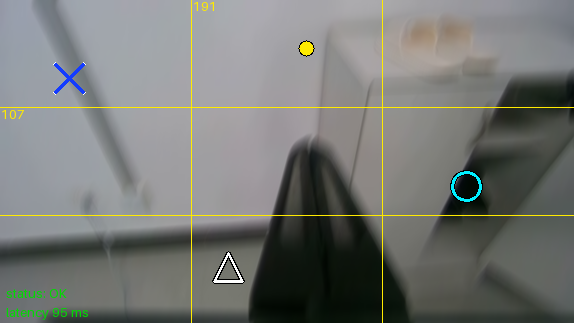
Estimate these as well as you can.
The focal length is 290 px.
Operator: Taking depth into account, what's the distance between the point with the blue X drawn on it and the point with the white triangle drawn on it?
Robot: Approximately 26.2 in
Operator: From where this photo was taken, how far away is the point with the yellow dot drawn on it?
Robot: Approximately 24.9 in
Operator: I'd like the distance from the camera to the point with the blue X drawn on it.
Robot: Approximately 23.8 in
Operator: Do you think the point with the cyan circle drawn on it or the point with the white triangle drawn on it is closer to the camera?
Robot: The point with the cyan circle drawn on it
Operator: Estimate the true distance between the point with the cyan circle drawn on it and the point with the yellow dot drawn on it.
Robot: Approximately 22.1 in
